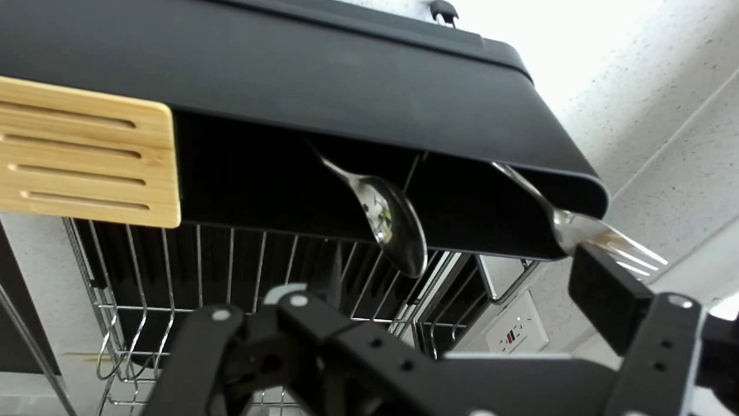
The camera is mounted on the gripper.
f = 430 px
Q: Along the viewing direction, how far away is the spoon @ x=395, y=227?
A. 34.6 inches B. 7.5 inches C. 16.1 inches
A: B. 7.5 inches
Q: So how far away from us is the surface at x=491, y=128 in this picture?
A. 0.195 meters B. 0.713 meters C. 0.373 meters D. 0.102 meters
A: A. 0.195 meters
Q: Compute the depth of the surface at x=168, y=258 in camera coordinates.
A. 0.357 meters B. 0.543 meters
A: A. 0.357 meters
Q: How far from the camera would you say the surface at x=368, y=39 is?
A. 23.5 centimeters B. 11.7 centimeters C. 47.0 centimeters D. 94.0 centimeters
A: A. 23.5 centimeters
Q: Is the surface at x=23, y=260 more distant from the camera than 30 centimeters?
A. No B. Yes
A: B. Yes
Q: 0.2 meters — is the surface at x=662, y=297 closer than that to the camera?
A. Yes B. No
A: A. Yes
